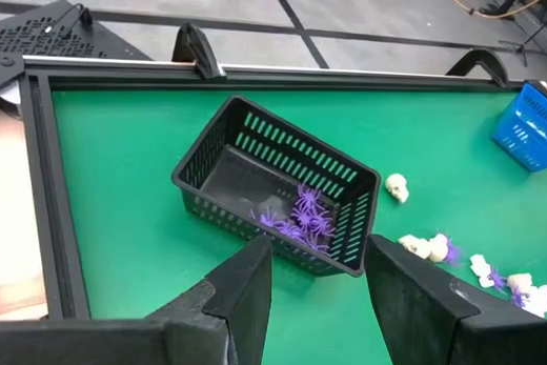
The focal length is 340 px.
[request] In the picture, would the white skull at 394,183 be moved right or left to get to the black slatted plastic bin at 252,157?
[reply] left
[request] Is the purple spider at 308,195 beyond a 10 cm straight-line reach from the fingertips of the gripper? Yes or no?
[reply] Yes.
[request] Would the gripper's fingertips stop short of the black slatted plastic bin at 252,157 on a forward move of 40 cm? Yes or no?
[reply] No.
